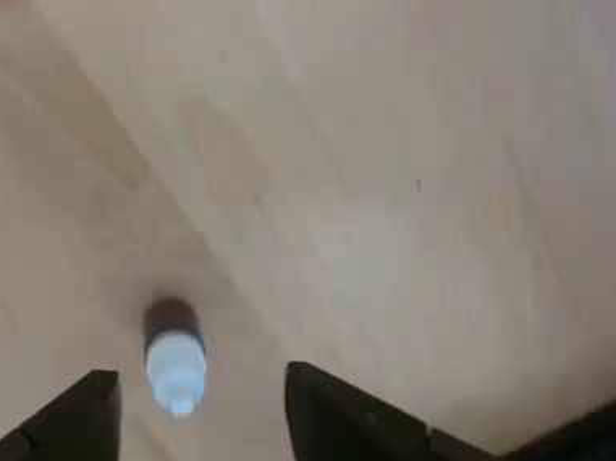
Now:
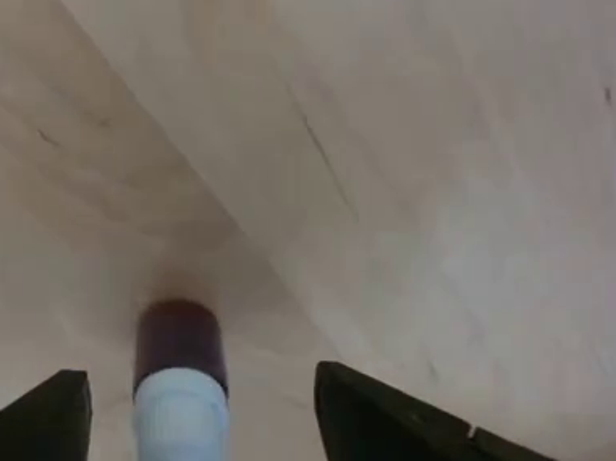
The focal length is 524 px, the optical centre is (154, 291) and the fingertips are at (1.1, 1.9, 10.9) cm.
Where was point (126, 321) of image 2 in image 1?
[136, 313]
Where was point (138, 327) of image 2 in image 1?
[144, 318]
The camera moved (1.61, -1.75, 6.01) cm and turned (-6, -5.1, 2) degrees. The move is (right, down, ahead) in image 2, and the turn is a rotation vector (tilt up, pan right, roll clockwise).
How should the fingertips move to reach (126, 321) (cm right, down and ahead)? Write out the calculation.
Match in image 1: (136, 313)
Lens distortion: small
Corrected for the turn = (136, 313) rotated by (6, 5.1, -2) degrees = (183, 258)
Parallax in y = 258 - 321 = -63 px
Pixels from centre = 258 - 291 = -33 px
Depth = (focal length * move down - pixels from centre * move ahead) / parallax = (524 * (-1.75) - (-33) * 6.01) / (-63) = (-917 - (-198.33)) / (-63) = -718.67 / (-63) = 11.4 cm
Right of the camera = (x - centre x) * depth / focal length = (126 - 154) * 11.4 / 524 = -0.6 cm
Down from the camera = (y - centre y) * depth / focal length = (321 - 291) * 11.4 / 524 = 0.7 cm
Offset = (right, down, depth) - fingertips = (-0.6, 0.7, 11.4) - (1.1, 1.9, 10.9) = (-1.7, -1.2, 0.5) cm
Is that point where the fingertips would close? maybe
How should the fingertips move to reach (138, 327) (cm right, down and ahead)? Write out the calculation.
Match in image 1: (144, 318)
Lens distortion: small
Corrected for the turn = (144, 318) rotated by (6, 5.1, -2) degrees = (191, 263)
Parallax in y = 263 - 327 = -64 px
Pixels from centre = 263 - 291 = -28 px
Depth = (focal length * move down - pixels from centre * move ahead) / parallax = (524 * (-1.75) - (-28) * 6.01) / (-64) = (-917 - (-168.28)) / (-64) = -748.72 / (-64) = 11.7 cm
Right of the camera = (x - centre x) * depth / focal length = (138 - 154) * 11.7 / 524 = -0.4 cm
Down from the camera = (y - centre y) * depth / focal length = (327 - 291) * 11.7 / 524 = 0.8 cm
Offset = (right, down, depth) - fingertips = (-0.4, 0.8, 11.7) - (1.1, 1.9, 10.9) = (-1.5, -1.1, 0.8) cm
Is that point where the fingertips would close? maybe
